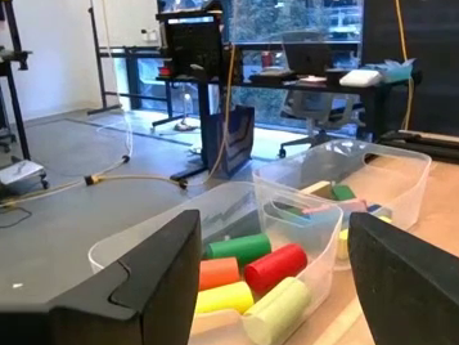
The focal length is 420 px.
How much reach is still needed along the approach axis to get level with the orange cylinder at 219,269?
[a] 13 cm [b] 23 cm [c] 38 cm
[b]
How much reach is still needed along the approach axis to get level with the red cylinder block at 282,264?
[a] 23 cm [b] 13 cm
[a]
How much reach is still needed along the approach axis to get level with the green cylinder at 247,247?
[a] 26 cm [b] 13 cm
[a]
